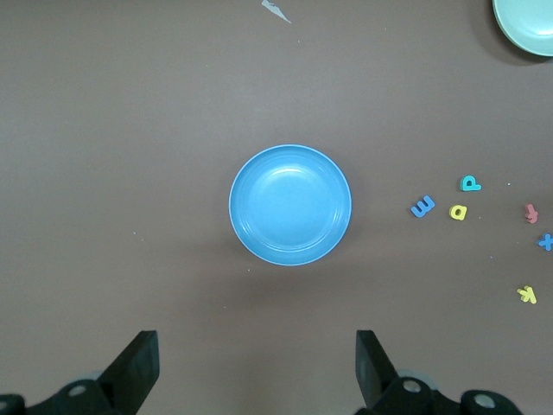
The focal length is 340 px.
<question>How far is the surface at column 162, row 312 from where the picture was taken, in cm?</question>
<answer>59.3 cm</answer>
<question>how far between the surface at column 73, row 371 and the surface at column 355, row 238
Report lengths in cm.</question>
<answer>56.7 cm</answer>
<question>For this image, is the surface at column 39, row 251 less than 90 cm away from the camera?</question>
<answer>yes</answer>
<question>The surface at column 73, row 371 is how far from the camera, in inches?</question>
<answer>24.0 in</answer>
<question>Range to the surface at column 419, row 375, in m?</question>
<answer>0.613 m</answer>
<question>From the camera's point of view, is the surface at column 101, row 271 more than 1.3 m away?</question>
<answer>no</answer>
